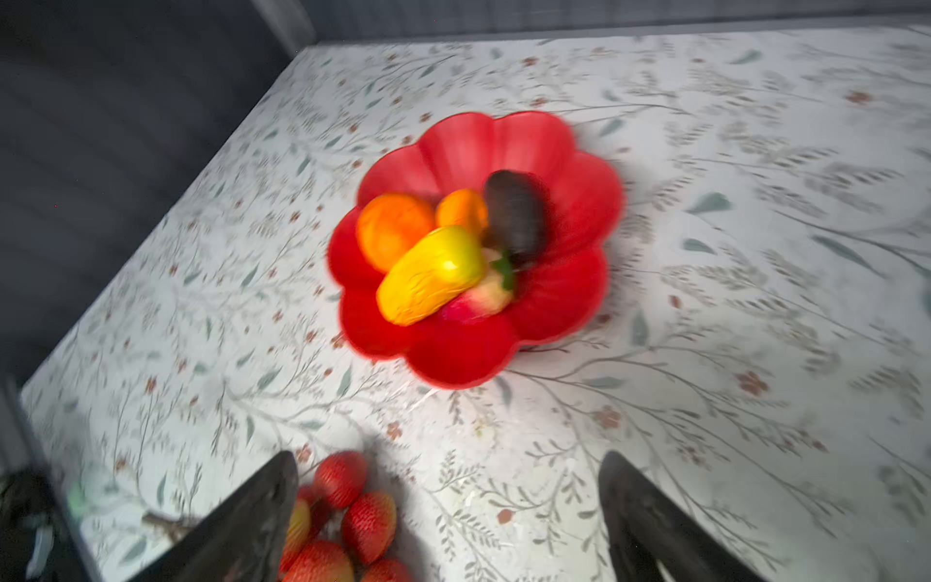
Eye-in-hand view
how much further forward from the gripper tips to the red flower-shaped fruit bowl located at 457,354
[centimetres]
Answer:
14.1 cm
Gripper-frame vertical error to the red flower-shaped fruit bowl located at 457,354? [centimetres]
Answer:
down by 7.3 cm
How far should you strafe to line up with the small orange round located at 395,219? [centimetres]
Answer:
left by 4.2 cm
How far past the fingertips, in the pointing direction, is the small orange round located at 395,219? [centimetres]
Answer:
20.7 cm
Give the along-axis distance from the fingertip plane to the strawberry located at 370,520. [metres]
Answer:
0.066 m
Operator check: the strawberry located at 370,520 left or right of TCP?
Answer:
left
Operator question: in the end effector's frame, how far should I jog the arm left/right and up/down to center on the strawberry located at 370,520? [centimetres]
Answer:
left by 5.0 cm, then down by 14.1 cm
